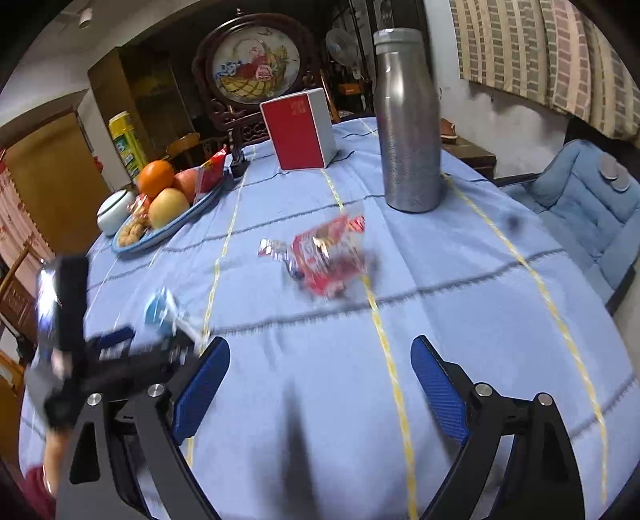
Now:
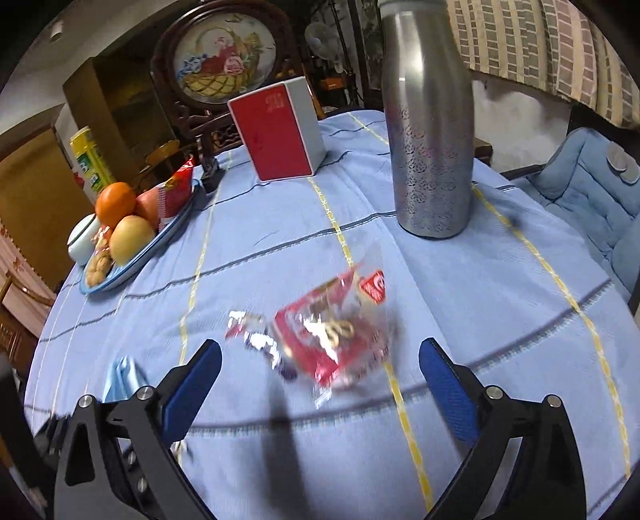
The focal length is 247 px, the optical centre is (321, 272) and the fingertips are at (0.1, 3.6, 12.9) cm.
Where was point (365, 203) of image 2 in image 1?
[363, 188]
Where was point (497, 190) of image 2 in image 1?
[469, 181]
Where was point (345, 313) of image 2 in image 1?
[340, 249]
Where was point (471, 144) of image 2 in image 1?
[438, 145]
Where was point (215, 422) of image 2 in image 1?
[237, 324]
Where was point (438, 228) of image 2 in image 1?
[412, 203]
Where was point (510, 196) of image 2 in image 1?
[477, 185]
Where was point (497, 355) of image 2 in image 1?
[450, 285]
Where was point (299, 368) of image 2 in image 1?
[305, 280]
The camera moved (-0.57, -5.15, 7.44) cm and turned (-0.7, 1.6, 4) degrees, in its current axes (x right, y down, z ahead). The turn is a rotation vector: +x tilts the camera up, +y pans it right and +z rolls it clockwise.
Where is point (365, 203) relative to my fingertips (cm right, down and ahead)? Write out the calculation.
Same point in image 1: (363, 188)
Lens distortion: too large to triangulate
Depth by eye ≈ 25.9 cm
Right of the camera ≈ 4.7 cm
Down from the camera ≈ -7.6 cm
From the fingertips = (right, down, depth) - fingertips = (4.7, -7.6, 25.9) - (0.1, 3.6, 12.9) = (4.6, -11.2, 13.0) cm
Would the fingertips close on that exact spot? no
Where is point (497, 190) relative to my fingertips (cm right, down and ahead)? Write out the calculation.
Same point in image 1: (469, 181)
Lens distortion: too large to triangulate
Depth by eye ≈ 20.4 cm
Right of the camera ≈ 19.0 cm
Down from the camera ≈ -8.9 cm
From the fingertips = (right, down, depth) - fingertips = (19.0, -8.9, 20.4) - (0.1, 3.6, 12.9) = (18.9, -12.5, 7.5) cm
Would the fingertips close on that exact spot? no
